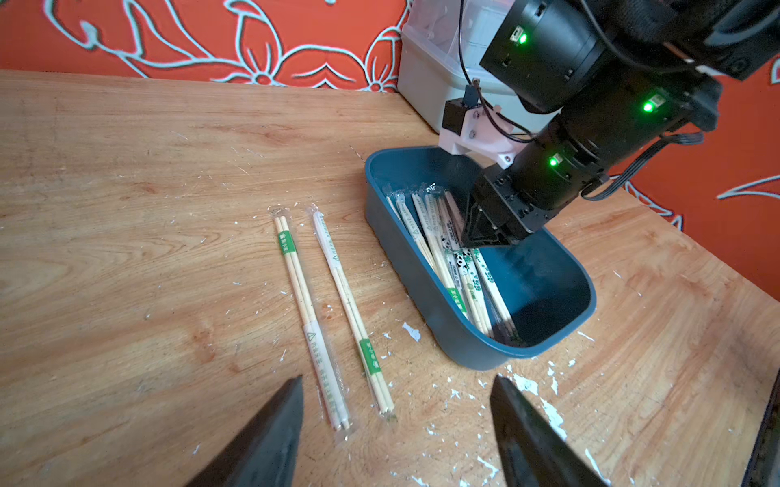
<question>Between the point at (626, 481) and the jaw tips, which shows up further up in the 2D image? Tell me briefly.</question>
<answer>The jaw tips are further up in the 2D image.</answer>
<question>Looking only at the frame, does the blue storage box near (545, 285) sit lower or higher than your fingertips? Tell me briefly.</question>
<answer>The blue storage box near (545, 285) is higher in the frame.</answer>
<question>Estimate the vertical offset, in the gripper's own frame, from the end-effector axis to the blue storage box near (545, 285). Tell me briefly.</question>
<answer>Move the gripper 9.2 cm down.</answer>
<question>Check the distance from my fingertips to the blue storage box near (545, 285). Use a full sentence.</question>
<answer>The blue storage box is located 26.4 cm from the end effector's fingertips.</answer>
